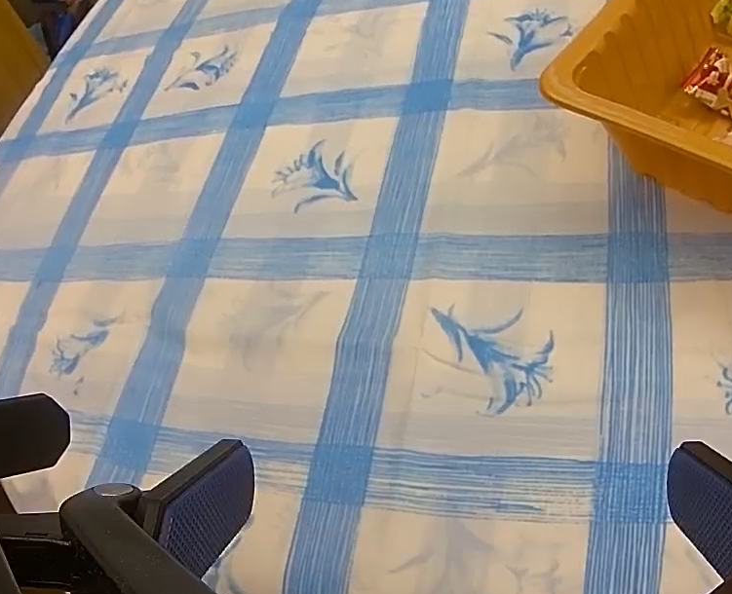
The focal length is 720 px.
Estimate the distance that separates point 188,424 and point 706,24. Answer in centimetres.
35.5 cm
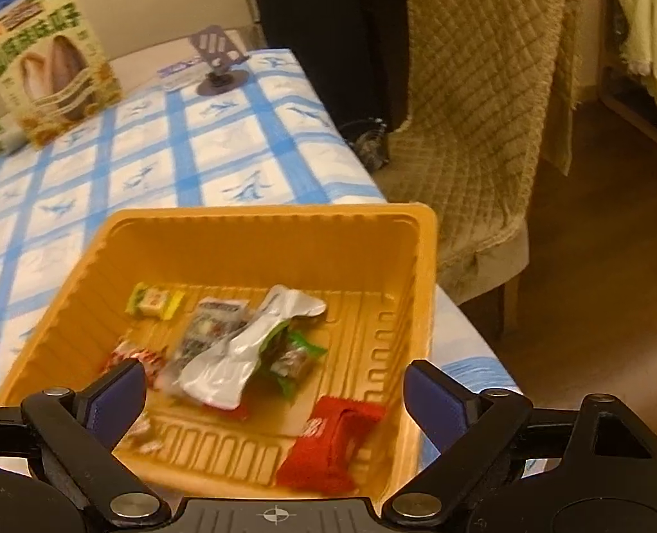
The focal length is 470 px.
Estimate the distance that separates point 562,221 and point 184,307. Answer in centimetres.
134.5 cm
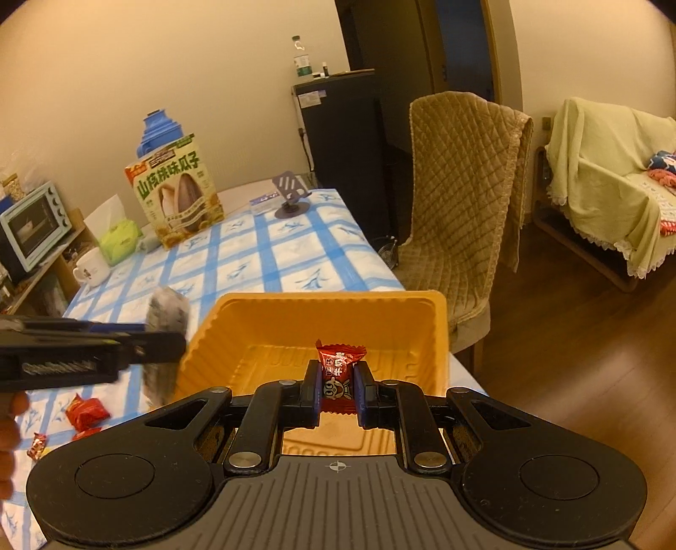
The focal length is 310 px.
Estimate the distance that separates point 193,95 and point 521,281. Answer in centimetres.
182.0 cm
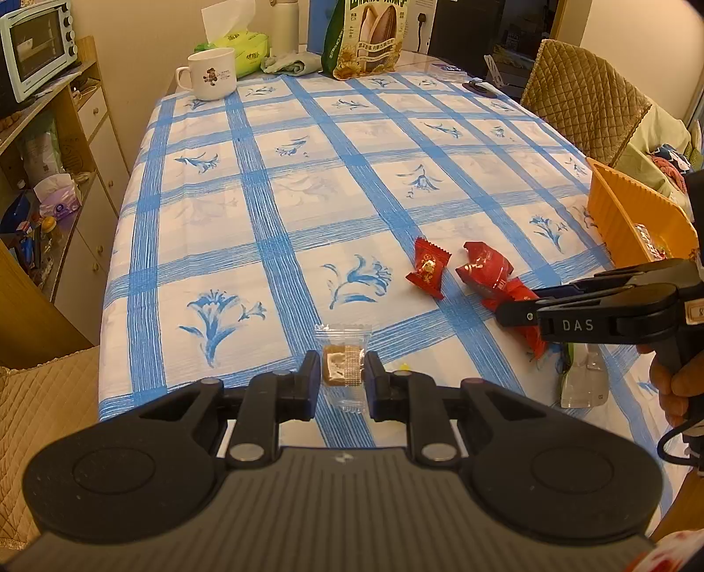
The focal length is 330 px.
Estimate the distance that separates point 500,174 and point 180,324. Answer in centimetres.
40.8 cm
